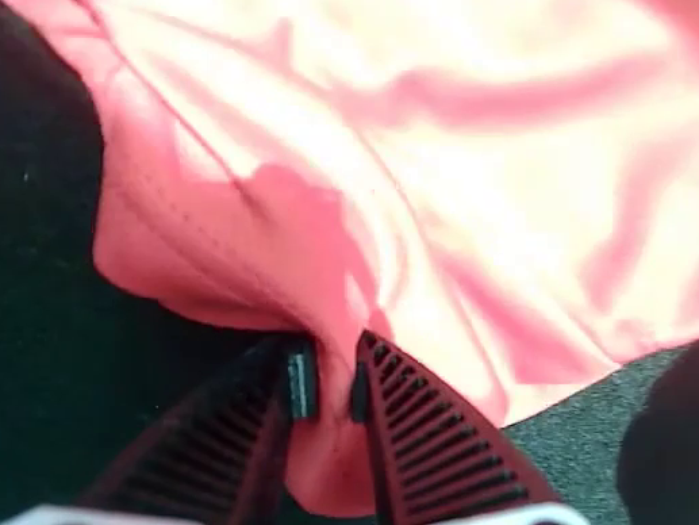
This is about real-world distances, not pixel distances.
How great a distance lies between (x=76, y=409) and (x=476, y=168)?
13.4 centimetres

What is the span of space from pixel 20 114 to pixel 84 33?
3.0 centimetres

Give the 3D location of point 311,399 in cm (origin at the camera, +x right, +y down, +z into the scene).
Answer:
(-0.8, 2.8, 12.4)

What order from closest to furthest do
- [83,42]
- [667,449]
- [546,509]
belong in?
[546,509]
[83,42]
[667,449]

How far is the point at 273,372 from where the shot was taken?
0.116 meters

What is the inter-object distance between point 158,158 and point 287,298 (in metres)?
0.042

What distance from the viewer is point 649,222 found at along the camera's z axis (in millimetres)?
152

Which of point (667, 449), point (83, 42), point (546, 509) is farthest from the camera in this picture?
point (667, 449)

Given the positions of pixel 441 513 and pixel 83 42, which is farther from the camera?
pixel 83 42

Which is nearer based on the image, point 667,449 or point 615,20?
point 615,20

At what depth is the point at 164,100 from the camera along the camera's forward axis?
13.3 centimetres

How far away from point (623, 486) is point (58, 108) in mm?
195

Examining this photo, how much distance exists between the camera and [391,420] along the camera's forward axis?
103 millimetres

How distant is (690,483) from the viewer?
0.195m

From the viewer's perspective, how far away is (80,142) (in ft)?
0.493

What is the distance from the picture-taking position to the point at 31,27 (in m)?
0.138

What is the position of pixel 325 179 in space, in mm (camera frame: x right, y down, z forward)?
(-6, -19, 139)

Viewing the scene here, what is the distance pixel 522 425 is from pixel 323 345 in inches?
3.35

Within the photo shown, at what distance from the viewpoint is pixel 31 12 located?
0.439 feet

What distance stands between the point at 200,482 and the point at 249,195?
6.7cm

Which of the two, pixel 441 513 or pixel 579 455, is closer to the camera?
pixel 441 513

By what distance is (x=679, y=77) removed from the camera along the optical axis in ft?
0.459

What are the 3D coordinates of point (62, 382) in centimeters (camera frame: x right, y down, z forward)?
(-8.3, 3.4, 17.8)
